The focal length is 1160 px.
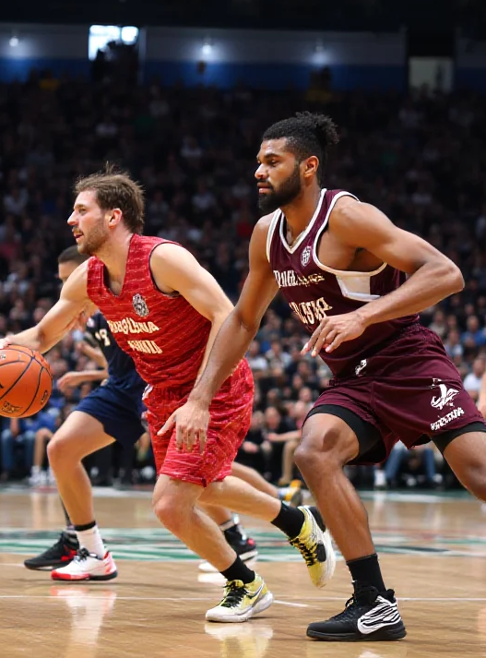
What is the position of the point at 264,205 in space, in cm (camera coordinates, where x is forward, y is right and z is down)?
(465, 8, -50)

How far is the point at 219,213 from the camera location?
20.9m

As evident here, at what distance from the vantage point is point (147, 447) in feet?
49.0

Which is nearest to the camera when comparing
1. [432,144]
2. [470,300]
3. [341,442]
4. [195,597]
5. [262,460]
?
[341,442]

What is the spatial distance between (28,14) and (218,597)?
67.4ft

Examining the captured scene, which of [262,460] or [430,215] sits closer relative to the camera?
[262,460]

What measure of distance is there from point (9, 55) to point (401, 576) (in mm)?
20926

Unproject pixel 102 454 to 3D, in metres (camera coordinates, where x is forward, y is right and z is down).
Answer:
(14.45, -1.74, 1.56)

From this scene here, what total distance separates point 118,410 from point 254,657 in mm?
2877

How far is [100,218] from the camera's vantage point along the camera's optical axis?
535cm

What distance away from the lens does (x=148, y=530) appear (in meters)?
9.17

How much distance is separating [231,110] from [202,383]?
770 inches

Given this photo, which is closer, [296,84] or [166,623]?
[166,623]

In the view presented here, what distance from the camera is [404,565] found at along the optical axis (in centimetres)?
714

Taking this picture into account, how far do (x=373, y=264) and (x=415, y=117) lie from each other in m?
20.2

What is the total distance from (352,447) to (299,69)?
75.4 feet

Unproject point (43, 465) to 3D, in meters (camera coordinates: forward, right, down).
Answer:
(15.33, -2.62, 1.80)

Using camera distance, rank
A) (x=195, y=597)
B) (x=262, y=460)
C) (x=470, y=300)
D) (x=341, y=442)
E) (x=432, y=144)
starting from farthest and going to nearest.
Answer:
(x=432, y=144) > (x=470, y=300) > (x=262, y=460) > (x=195, y=597) > (x=341, y=442)

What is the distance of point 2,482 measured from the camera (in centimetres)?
1507

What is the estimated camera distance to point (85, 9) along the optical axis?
24.1m

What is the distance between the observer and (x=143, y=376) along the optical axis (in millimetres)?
5454

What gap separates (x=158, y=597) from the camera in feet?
18.4

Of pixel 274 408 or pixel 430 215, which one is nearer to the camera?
pixel 274 408
